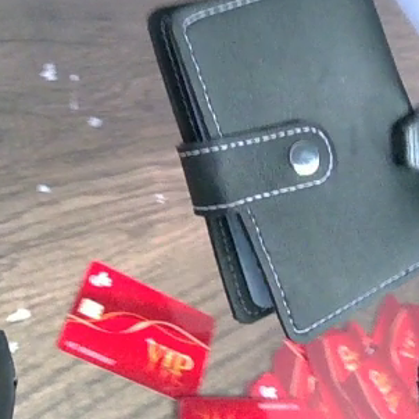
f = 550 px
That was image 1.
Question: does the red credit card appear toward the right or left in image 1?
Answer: Left.

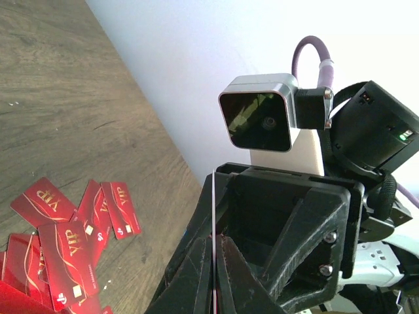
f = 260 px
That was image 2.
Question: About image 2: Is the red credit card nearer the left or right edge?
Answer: Left.

